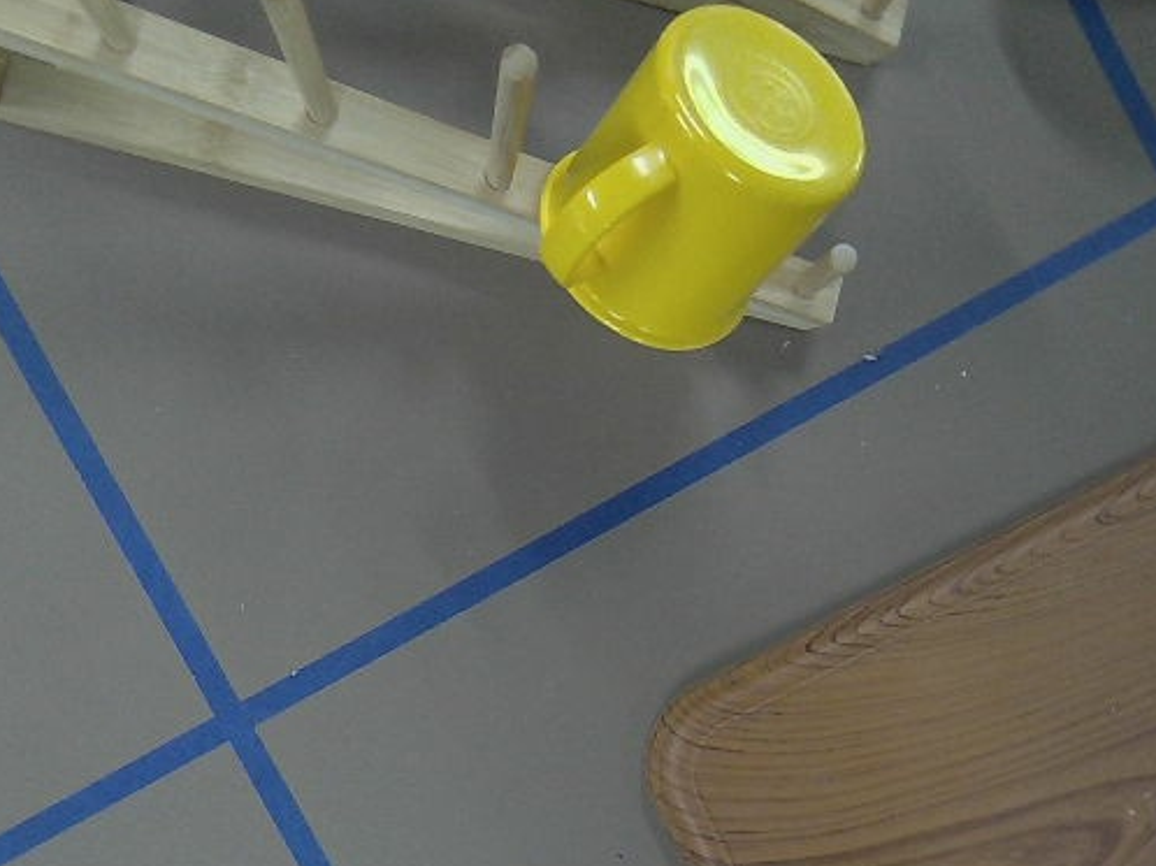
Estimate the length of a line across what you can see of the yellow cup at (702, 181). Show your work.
Physical size ≈ 6.3 cm
Endpoints: (613, 105), (788, 254)
Size in the image = √((788 − 613)² + (254 − 105)²) = 230 px
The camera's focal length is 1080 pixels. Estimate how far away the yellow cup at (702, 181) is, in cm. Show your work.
Depth = focal length × physical size ÷ size in the image = 1080 × 6.3 ÷ 230 = 29.6 cm
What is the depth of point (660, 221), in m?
0.29
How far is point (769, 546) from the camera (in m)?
0.39
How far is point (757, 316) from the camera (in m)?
0.38
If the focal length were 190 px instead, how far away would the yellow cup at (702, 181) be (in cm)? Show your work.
Depth = focal length × physical size ÷ size in the image = 190 × 6.3 ÷ 230 = 5.2 cm
